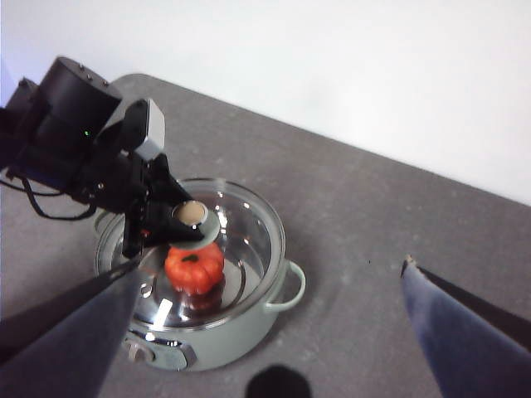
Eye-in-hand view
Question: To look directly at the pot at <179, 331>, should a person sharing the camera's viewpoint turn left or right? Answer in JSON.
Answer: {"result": "left"}

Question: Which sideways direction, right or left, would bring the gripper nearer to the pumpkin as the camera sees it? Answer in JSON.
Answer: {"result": "left"}

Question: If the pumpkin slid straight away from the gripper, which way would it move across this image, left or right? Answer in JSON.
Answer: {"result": "left"}

